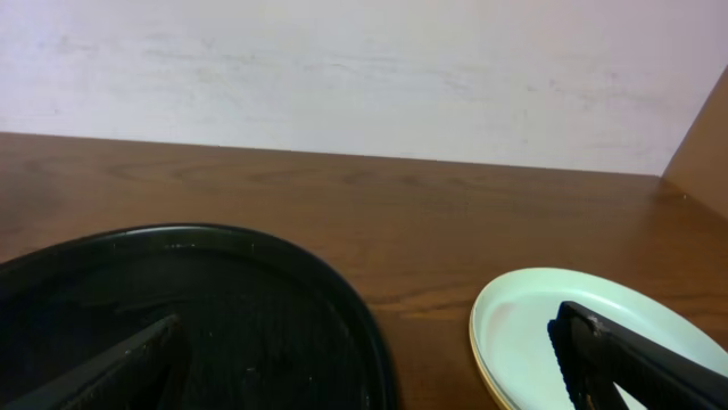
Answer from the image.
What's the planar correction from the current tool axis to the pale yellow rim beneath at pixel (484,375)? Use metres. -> Right by 0.088 metres / down by 0.151 metres
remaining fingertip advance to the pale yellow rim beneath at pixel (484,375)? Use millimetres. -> 118 millimetres
